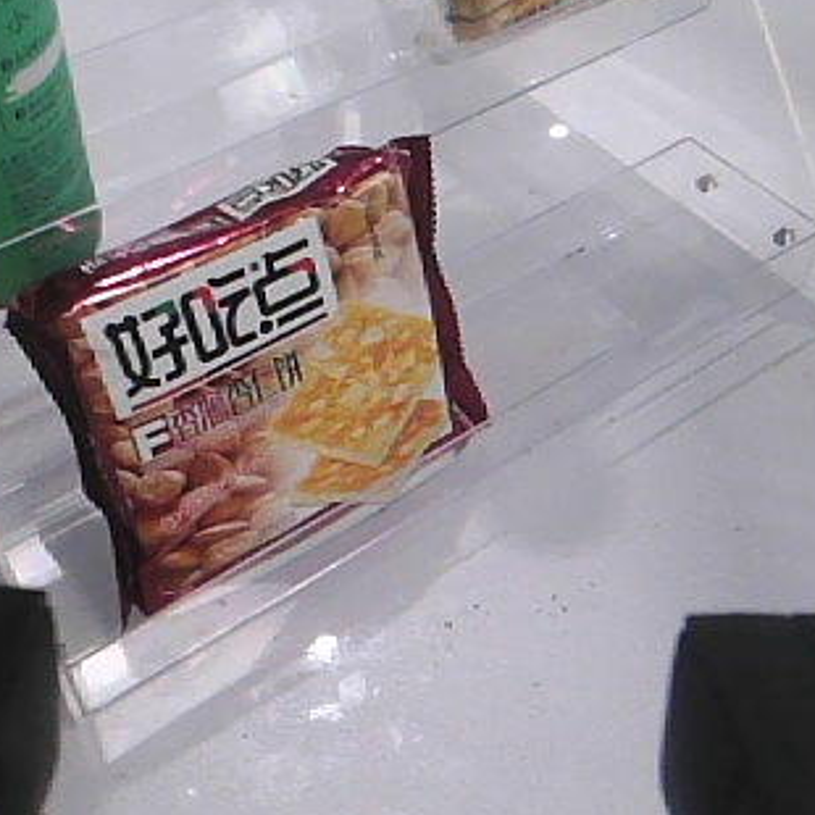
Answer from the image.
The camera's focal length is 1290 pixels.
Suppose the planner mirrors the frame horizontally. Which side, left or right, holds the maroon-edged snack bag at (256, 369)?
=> right
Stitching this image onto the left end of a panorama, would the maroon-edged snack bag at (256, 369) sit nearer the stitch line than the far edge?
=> no
